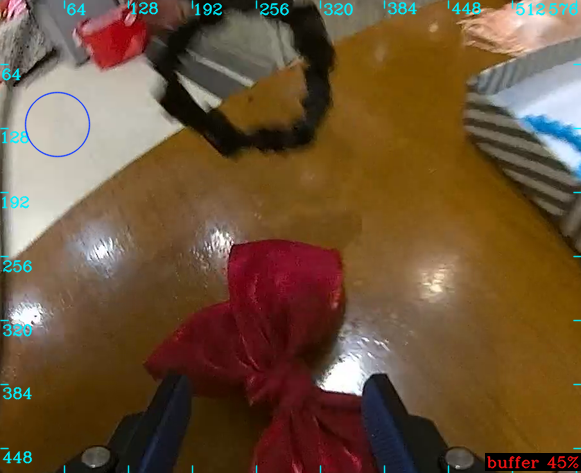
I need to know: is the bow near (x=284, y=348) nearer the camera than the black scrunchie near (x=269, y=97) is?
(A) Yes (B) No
A
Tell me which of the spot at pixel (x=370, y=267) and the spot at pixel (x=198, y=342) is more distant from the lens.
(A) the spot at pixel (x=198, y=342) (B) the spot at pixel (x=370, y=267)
B
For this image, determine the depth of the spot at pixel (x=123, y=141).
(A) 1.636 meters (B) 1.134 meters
A
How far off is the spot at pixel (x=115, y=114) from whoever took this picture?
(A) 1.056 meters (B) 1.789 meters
B
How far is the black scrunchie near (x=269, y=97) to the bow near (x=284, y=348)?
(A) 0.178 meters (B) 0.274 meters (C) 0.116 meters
A
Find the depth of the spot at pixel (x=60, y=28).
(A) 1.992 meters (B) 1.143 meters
A
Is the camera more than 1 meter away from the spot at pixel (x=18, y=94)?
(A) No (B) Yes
B
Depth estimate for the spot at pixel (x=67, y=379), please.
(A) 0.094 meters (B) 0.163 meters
B
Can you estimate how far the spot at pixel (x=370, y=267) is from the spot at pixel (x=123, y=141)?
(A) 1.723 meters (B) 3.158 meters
A
